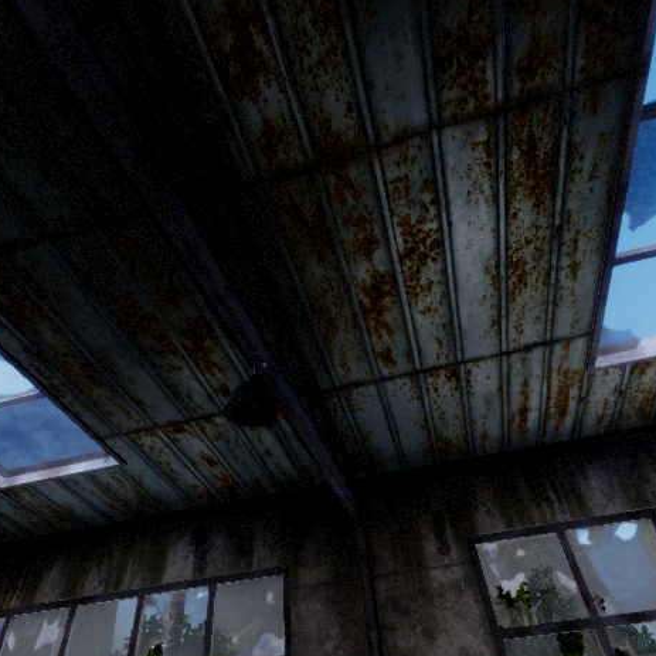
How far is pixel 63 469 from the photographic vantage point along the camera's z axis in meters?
6.38

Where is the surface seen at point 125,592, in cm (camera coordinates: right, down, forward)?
(-296, 385, 677)

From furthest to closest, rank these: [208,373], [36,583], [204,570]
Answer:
[36,583], [204,570], [208,373]

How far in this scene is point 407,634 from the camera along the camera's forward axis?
5.59m

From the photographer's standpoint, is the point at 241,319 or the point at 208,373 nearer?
the point at 241,319

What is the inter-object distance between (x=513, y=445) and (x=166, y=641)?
68.9 feet

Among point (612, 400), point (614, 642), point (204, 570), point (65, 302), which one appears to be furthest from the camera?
point (614, 642)

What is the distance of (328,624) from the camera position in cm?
585

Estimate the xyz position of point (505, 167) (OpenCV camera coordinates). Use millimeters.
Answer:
(1428, -1298, 3616)

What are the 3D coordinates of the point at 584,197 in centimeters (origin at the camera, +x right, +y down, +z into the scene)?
(218, -112, 385)

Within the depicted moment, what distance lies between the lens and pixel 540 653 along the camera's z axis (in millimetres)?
19610

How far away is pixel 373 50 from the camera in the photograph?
2974 mm

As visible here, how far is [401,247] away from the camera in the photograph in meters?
4.09

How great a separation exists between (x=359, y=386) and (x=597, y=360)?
9.21 feet

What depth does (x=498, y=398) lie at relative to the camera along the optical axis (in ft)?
18.8

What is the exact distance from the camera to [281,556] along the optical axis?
6.48 metres

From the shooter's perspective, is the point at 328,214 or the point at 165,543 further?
the point at 165,543

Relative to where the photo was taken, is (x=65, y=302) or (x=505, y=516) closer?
(x=65, y=302)

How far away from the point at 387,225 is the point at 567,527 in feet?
15.3

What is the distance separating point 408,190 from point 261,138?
1.26 metres

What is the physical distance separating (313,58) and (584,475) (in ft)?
19.7

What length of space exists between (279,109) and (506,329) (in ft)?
10.6

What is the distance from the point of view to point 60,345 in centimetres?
468
